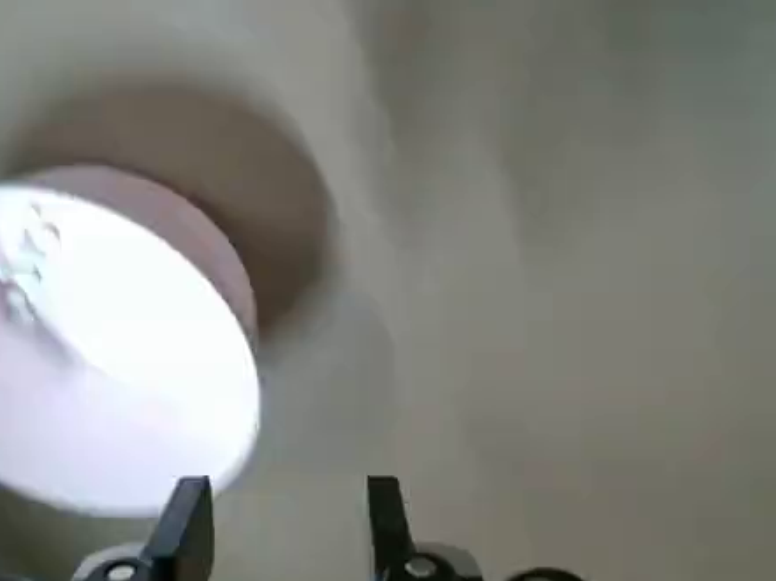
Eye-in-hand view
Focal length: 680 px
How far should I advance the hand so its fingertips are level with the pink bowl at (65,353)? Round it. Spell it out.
Four inches.

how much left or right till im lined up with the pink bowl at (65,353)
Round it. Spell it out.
Four inches left.

